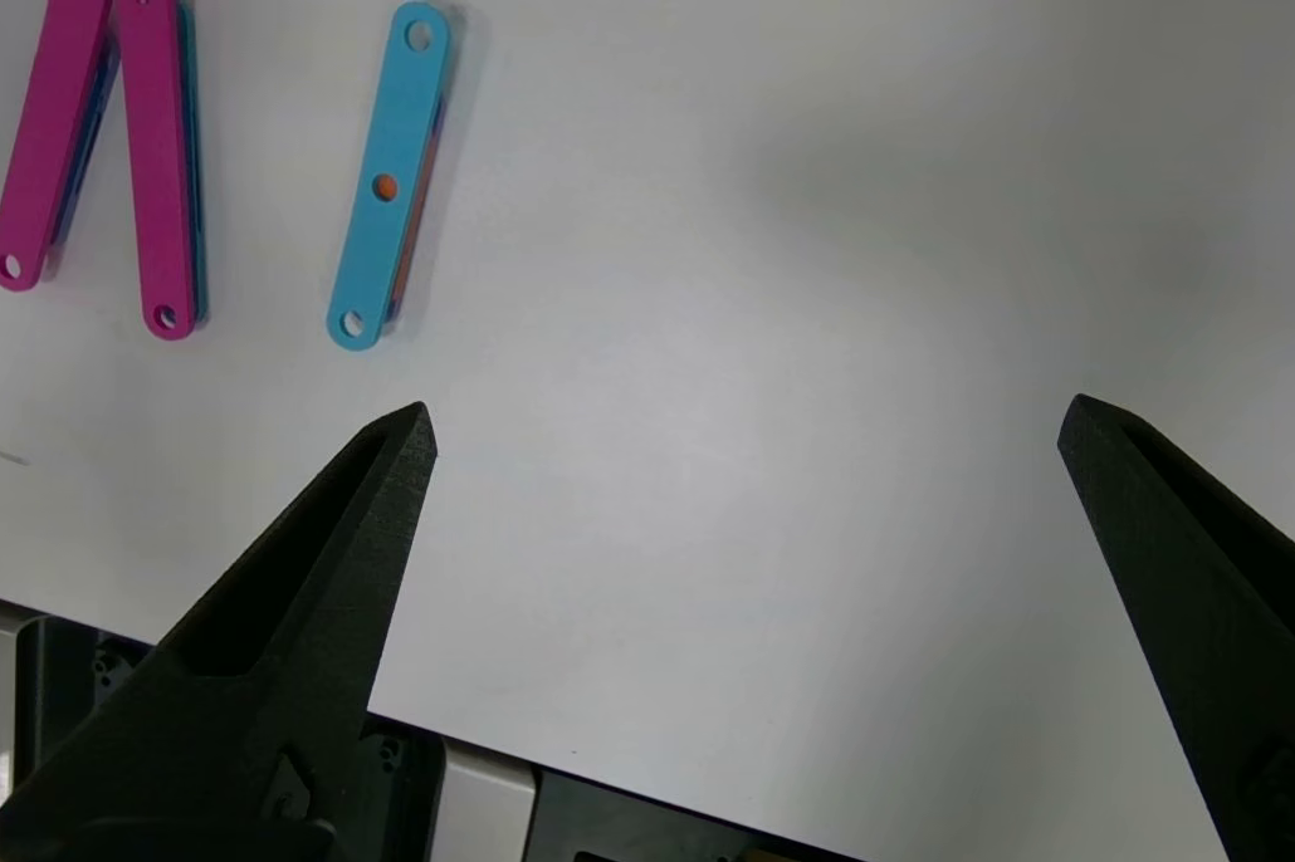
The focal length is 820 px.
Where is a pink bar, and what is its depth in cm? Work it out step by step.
Pixel: (28, 202)
Opposite edges: (16, 134), (76, 149)
Apparent span = sqrt((76 - 16)^2 + (149 - 134)^2) = 62 px
Physical span: about 2.3 cm
Distance from the camera = focal length * physical span / apparent span = 820 * 2.3 / 62 = 30.4 cm
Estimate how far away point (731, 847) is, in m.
0.427
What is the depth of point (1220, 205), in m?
0.254
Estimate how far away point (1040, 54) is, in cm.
25.0
